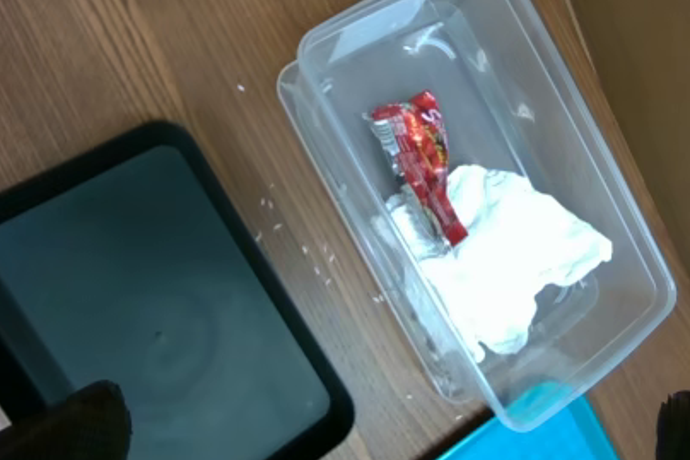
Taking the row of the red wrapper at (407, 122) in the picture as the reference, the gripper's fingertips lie below it.
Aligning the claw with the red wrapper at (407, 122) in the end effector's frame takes 0.008 m to the right and 0.064 m down.
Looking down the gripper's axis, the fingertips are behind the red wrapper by 0.387 m.
